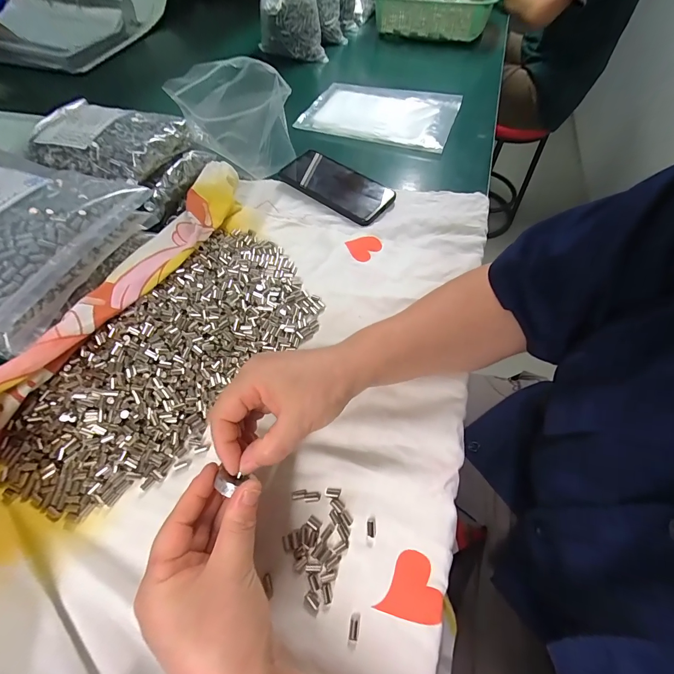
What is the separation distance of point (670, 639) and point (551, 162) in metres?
1.528

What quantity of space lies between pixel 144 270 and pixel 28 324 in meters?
0.108

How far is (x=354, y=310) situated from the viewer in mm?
379

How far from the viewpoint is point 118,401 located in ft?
0.984

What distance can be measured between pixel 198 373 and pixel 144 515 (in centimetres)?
11.9

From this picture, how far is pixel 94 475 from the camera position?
0.278 m

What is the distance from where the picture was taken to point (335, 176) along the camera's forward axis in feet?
1.627

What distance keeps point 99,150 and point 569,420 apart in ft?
1.706

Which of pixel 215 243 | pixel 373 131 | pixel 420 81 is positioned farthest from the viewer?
pixel 420 81

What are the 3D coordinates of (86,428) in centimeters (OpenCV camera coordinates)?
(-21.3, 7.8, 29.0)

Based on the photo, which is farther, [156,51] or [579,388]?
[156,51]

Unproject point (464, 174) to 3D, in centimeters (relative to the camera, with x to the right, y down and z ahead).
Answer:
(19.1, -24.4, 51.1)

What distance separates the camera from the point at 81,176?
13.86 inches

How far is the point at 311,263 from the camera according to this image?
1.375ft

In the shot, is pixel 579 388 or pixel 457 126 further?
pixel 457 126

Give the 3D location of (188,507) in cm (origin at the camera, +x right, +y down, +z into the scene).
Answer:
(-9.2, 10.5, 21.1)

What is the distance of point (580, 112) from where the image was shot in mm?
1090

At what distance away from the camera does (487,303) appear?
11.55 inches

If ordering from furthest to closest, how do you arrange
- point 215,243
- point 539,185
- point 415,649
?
point 539,185 > point 215,243 > point 415,649

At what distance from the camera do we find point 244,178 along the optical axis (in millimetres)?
511

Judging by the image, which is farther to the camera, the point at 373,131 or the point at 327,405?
the point at 373,131

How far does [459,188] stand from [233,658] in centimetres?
54.9

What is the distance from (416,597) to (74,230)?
415 millimetres
